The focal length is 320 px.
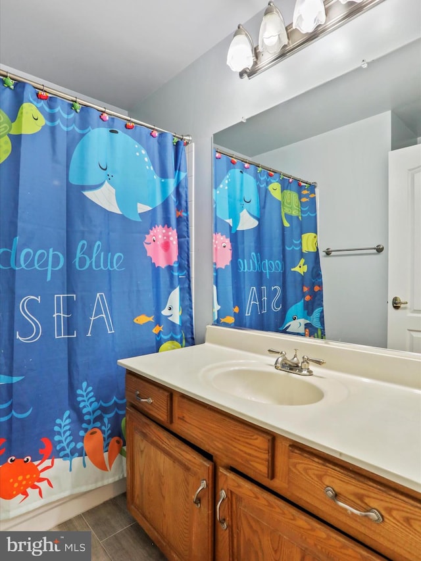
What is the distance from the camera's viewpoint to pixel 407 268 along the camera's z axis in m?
1.05

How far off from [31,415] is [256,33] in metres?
1.99

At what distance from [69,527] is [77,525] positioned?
34mm

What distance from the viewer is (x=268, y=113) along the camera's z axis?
1.46 metres

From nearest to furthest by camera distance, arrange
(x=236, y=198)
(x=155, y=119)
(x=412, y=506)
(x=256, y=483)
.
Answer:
(x=412, y=506) < (x=256, y=483) < (x=236, y=198) < (x=155, y=119)

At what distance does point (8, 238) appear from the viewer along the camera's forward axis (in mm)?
1293

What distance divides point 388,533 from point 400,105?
1.22 meters

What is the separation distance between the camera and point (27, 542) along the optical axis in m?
1.37

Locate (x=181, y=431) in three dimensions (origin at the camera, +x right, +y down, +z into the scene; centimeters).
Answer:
(-10, 53, 112)

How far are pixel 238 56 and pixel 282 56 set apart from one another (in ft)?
0.63

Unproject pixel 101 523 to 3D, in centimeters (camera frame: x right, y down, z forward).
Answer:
(-52, 116, 150)

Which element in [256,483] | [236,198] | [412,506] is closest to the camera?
[412,506]

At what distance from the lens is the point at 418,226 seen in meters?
1.01

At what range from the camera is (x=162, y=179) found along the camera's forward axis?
175 centimetres

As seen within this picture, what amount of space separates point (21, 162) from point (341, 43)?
1.34 metres

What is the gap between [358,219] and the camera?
118 cm

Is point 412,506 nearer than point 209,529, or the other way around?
point 412,506

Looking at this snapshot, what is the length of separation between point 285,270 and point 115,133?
42.4 inches

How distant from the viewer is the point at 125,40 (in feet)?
5.32

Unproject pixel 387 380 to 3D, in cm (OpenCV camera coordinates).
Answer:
(60, 34, 107)

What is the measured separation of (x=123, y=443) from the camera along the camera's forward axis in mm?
1632

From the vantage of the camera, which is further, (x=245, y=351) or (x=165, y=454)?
(x=245, y=351)

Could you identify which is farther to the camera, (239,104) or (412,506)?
(239,104)
